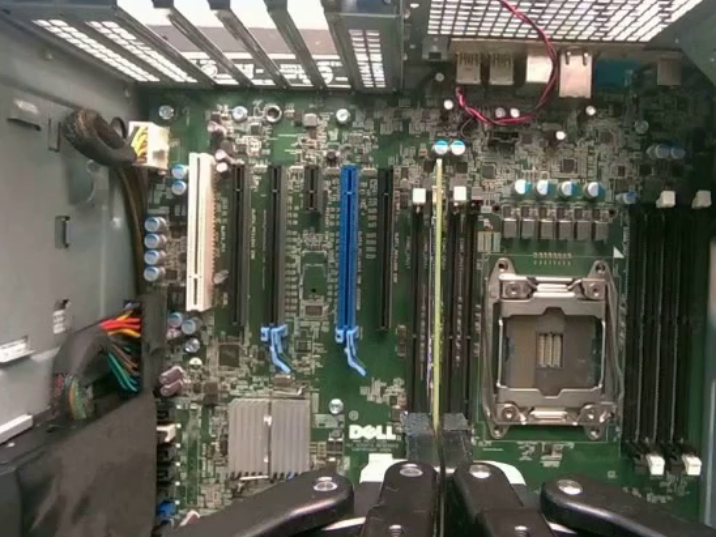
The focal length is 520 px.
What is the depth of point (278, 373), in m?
0.292
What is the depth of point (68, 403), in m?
0.221
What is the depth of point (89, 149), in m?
0.228
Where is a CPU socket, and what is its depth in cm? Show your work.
Position in the image: (550, 369)
Edge pixels: (550, 424), (552, 275)
Size in pixels = sqrt((552 - 550)^2 + (424 - 275)^2) = 149 px
True size: about 8.4 cm
Depth = focal length * true size / size in pixels = 520 * 8.4 / 149 = 29.3 cm
